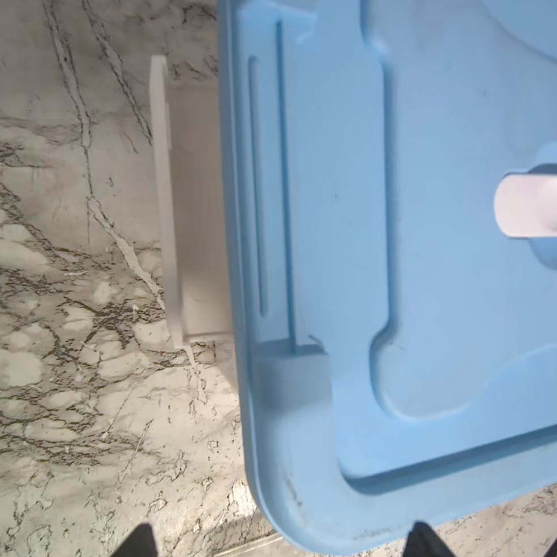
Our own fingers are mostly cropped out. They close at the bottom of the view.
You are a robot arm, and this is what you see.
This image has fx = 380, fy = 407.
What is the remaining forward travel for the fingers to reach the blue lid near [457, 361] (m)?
~0.069 m

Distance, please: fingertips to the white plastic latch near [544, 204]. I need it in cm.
~16.9 cm

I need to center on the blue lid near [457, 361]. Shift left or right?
right

